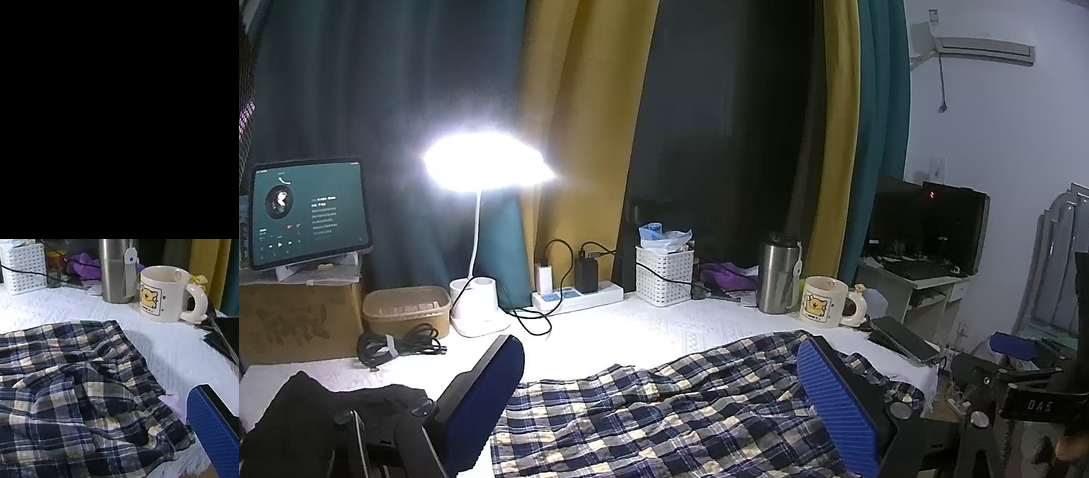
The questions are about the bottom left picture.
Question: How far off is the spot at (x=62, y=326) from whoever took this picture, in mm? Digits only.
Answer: 456

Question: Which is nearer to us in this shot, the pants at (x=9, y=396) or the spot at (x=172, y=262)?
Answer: pants at (x=9, y=396)

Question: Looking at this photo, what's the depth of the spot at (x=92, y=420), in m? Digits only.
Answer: 0.287

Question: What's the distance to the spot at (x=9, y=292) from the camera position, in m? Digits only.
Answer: 0.618

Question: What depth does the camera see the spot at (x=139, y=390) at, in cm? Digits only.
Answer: 30.9

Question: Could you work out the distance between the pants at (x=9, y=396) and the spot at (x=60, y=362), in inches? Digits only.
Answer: 4.2

